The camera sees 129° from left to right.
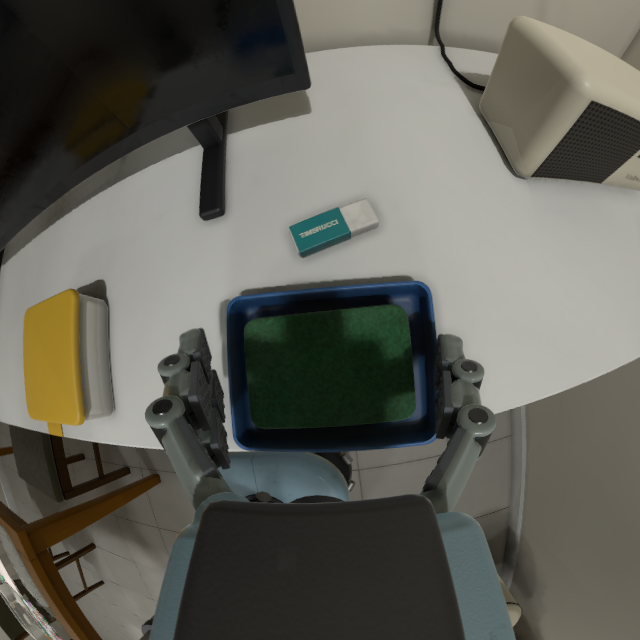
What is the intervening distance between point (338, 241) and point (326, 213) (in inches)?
0.86

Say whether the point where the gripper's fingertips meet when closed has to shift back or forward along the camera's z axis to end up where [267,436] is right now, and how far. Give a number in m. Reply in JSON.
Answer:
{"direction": "forward", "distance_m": 0.039}

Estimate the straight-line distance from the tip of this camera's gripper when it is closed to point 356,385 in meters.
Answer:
0.024

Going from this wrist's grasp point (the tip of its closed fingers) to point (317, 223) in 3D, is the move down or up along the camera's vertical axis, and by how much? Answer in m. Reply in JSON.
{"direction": "up", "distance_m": 0.087}

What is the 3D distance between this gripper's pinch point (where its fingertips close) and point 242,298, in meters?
0.069

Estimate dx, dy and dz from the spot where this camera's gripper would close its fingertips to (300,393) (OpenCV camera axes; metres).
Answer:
(-0.013, 0.021, 0.009)

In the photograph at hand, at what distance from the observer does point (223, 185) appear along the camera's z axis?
212 mm

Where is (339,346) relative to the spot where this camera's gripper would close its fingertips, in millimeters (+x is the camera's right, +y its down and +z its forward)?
(8, -5, 9)

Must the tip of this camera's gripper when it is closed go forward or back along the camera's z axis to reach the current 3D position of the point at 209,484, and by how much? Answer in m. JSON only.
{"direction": "back", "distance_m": 0.084}

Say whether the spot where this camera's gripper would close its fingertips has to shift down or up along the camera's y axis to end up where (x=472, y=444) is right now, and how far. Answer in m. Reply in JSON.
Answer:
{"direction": "down", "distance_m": 0.022}

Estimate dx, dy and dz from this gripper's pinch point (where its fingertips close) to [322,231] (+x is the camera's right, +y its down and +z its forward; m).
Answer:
(0.000, -0.081, 0.045)

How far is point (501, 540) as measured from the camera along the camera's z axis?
78.2 cm

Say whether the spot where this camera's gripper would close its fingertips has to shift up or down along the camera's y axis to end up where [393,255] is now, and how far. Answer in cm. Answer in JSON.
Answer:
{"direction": "up", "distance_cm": 6.5}

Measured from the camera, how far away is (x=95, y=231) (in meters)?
0.239

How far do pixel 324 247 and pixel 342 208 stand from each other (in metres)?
0.031

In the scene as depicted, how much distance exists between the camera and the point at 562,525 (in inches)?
18.41

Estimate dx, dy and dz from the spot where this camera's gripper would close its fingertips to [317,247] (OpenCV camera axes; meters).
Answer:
(-0.004, -0.070, 0.047)

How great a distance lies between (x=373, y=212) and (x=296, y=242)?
0.191 feet

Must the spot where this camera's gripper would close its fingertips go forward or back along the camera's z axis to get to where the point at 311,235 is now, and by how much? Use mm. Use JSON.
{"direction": "forward", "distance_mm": 46}

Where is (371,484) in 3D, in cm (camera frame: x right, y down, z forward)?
(18.7, 59.9, 90.4)
